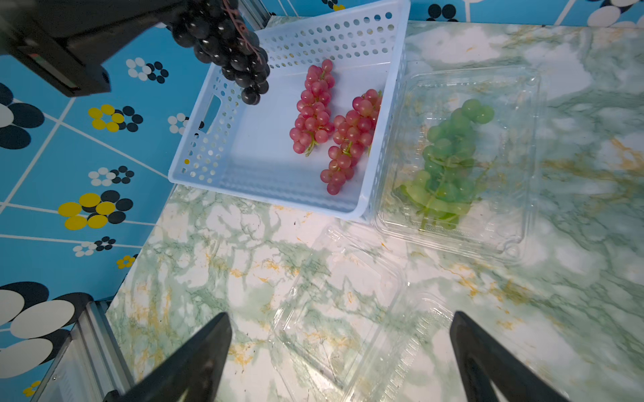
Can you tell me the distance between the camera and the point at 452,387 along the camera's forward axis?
212 millimetres

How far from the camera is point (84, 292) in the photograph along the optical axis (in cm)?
48.0

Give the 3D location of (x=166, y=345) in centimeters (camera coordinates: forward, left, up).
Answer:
(36.6, 27.4, -22.7)

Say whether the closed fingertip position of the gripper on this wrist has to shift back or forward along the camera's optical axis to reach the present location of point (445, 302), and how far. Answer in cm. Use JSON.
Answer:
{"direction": "forward", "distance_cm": 13.8}

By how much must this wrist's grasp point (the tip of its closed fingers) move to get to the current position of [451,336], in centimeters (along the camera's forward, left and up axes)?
(-0.1, -4.8, -0.4)

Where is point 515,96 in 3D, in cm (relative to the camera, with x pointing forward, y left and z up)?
(26.3, -21.2, 11.0)

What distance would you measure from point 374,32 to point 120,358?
65.8cm

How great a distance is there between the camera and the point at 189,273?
1.281ft

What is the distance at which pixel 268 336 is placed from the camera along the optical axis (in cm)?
29.8

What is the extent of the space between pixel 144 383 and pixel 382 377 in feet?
0.778

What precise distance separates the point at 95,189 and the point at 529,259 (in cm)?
70.1

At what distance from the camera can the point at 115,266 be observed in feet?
1.665

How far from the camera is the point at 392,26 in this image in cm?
29.9

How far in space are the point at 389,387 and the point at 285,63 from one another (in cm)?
46.6

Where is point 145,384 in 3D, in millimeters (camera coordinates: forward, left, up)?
(64, 54, -50)

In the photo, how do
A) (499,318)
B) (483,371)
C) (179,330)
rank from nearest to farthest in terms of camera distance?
(483,371) < (499,318) < (179,330)

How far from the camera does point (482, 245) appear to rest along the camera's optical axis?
23.5 centimetres

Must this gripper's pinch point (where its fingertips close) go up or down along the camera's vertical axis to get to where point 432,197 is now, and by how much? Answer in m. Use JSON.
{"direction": "up", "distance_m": 0.050}

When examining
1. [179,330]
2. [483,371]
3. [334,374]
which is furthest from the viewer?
[179,330]

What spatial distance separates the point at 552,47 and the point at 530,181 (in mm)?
160

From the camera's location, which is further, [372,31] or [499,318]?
[372,31]

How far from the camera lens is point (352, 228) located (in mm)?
295

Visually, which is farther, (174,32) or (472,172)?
(472,172)

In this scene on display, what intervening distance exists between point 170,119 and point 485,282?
621mm

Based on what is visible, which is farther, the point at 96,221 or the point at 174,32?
the point at 96,221

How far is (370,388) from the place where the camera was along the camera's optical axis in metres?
0.237

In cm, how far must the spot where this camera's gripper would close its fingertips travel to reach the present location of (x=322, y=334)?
20.6
